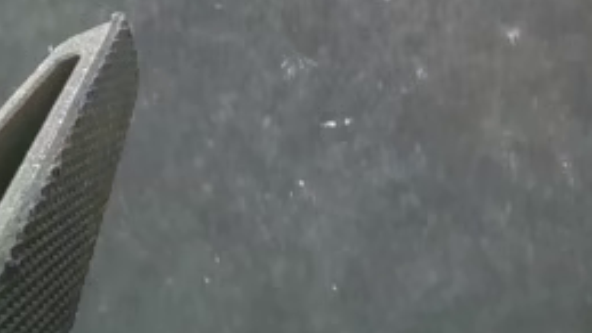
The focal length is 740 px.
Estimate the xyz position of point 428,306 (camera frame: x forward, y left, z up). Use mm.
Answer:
(234, -42, -43)

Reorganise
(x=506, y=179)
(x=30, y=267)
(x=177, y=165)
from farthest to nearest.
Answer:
(x=177, y=165) → (x=506, y=179) → (x=30, y=267)

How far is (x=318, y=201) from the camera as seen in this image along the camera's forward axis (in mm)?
256

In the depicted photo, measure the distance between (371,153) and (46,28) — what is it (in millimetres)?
150

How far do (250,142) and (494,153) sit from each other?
0.284ft

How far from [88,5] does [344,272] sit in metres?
0.160

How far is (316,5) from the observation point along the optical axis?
28.8 cm

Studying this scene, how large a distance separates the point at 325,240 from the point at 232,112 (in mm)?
62

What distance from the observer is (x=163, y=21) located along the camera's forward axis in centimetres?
30.1

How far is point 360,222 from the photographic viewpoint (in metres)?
0.250

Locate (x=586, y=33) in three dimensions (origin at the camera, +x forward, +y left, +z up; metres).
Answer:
(0.260, -0.106, 0.048)

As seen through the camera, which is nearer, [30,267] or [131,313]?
[30,267]

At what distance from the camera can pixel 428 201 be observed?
24.8 centimetres

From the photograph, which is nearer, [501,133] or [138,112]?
[501,133]

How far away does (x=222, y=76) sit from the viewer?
28.4 centimetres

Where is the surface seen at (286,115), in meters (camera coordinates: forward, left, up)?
(0.272, 0.003, 0.019)

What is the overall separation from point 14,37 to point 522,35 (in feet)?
0.678

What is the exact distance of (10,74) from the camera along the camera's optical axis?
1.009 feet

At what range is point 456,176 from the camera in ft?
0.818

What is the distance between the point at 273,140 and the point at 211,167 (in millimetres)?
24

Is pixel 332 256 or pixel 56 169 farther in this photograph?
pixel 332 256

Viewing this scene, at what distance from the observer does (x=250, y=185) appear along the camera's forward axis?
10.39 inches

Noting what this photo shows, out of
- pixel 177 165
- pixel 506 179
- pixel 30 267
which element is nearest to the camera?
pixel 30 267
